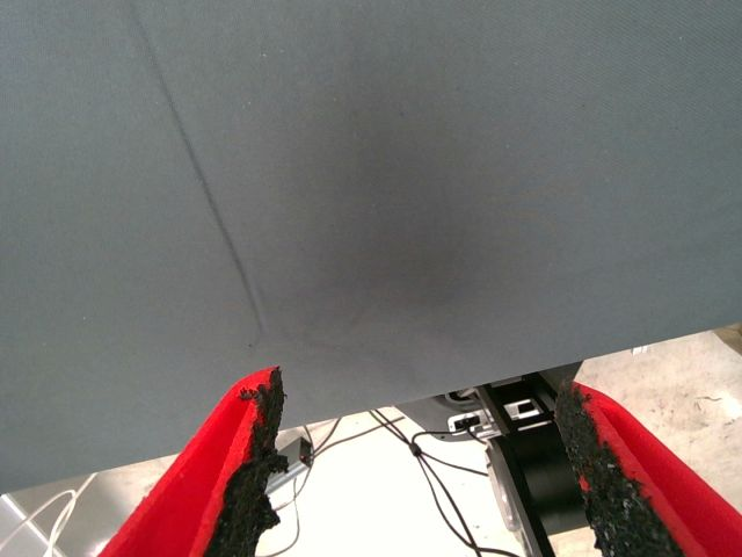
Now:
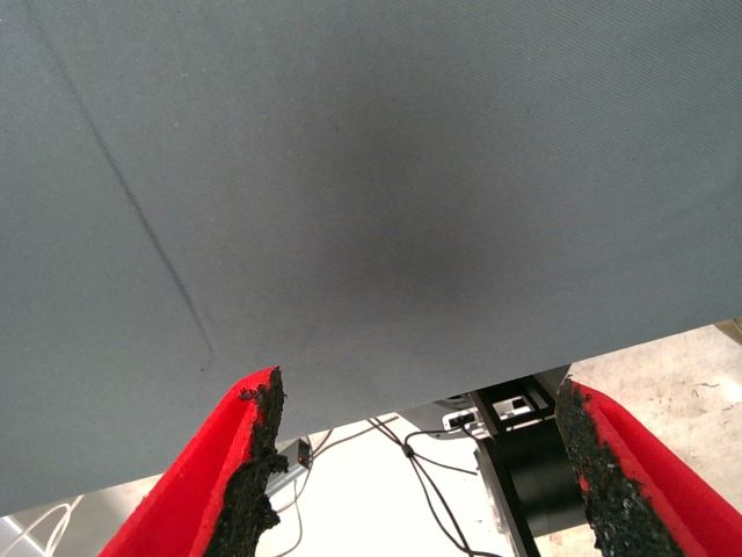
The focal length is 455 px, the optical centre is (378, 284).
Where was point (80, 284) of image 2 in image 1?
[141, 256]
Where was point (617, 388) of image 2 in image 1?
[620, 398]
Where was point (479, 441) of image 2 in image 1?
[491, 440]
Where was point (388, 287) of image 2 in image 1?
[437, 271]
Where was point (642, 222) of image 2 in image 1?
[684, 218]
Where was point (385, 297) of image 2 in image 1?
[432, 281]
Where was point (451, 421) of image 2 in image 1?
[456, 423]
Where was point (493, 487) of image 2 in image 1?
[506, 485]
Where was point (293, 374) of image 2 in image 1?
[338, 354]
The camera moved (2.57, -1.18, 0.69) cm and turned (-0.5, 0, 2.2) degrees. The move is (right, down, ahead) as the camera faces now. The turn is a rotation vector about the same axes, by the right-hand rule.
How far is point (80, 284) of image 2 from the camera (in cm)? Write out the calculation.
Match in image 1: (141, 256)
Lens distortion: small
With the camera's turn undone = (141, 256) rotated by (0.5, 0, -2.2) degrees = (140, 261)
Parallax in x = 140 - 80 = 60 px
Pixels from centre = 140 - 378 = -238 px
Depth = (focal length * move right - pixels from centre * move ahead) / parallax = (455 * 2.57 - (-238) * 0.69) / 60 = (1169.35 - (-164.22)) / 60 = 1333.57 / 60 = 22.2 cm
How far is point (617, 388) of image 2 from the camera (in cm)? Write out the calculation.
Match in image 1: (620, 398)
Lens distortion: small
With the camera's turn undone = (620, 398) rotated by (0.5, 0, -2.2) degrees = (624, 384)
Parallax in x = 624 - 617 = 7 px, too small to triangulate
Depth by eye: about 153.6 cm
